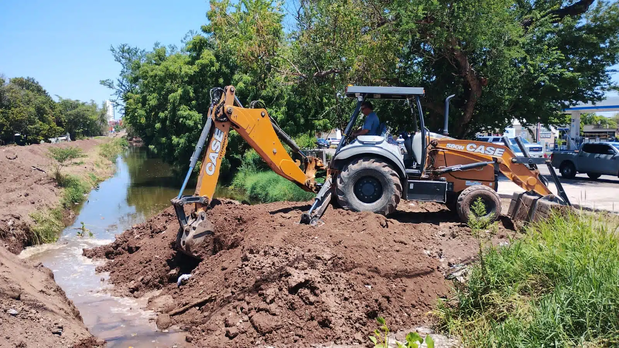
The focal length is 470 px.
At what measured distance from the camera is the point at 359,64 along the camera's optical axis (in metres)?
13.8

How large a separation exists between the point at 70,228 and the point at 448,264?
11119 millimetres

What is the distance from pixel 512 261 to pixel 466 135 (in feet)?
51.0

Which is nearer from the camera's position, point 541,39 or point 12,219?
point 12,219

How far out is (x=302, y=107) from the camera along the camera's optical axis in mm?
20406

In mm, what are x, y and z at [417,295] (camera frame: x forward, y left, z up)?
(6434, -1476, -1672)

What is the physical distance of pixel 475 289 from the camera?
5.66 m

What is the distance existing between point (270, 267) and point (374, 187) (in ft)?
9.95

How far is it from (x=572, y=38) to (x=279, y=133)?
14535mm

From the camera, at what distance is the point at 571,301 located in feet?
15.3

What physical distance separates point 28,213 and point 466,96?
15597 mm

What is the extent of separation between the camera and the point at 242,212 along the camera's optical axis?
8.68 metres

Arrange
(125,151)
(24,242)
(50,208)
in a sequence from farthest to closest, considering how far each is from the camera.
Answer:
(125,151)
(50,208)
(24,242)

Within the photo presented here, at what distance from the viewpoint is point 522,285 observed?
5.29m

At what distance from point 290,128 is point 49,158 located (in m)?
16.3

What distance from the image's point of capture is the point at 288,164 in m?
9.10

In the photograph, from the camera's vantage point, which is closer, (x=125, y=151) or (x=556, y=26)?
(x=556, y=26)

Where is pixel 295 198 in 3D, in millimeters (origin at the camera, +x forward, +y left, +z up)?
(15273, 447, -811)

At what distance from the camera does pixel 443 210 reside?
1050 centimetres

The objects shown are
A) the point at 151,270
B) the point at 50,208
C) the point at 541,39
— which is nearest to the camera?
the point at 151,270

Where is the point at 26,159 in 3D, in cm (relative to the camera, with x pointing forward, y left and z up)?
(2427, 1460, 75)

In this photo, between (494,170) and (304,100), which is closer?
(494,170)

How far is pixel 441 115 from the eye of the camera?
1916 cm
